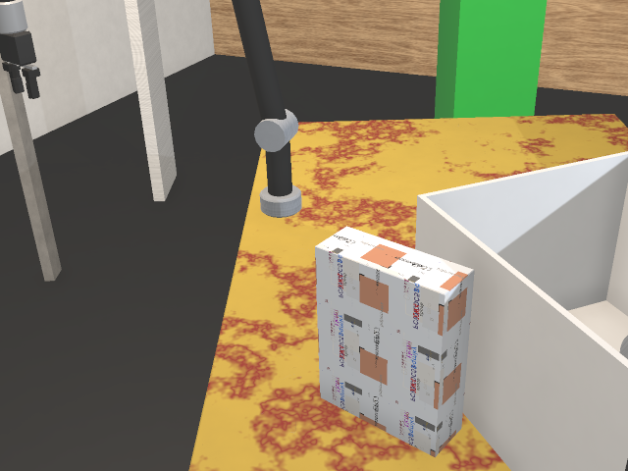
How far apart, point to point, are the spot at column 482, row 172 and the box at column 393, row 336 in cm? Just the number. Answer: 74.4
the depth at the box at column 393, row 336 in cm? Just the number. Answer: 77.1
So how far away from us is the spot at column 620, row 297 in this picture in cm? Just the number. Answer: 102.1
Verify: the spot at column 482, row 172 has smaller depth from the camera than the spot at column 590, row 359. Reply YES or NO. Answer: NO
What is the depth value of the spot at column 276, row 162 in cm? Just the number. Answer: 126.6
Distance of the spot at column 182, row 259 from the lens in cm? Just the number. Answer: 268.7
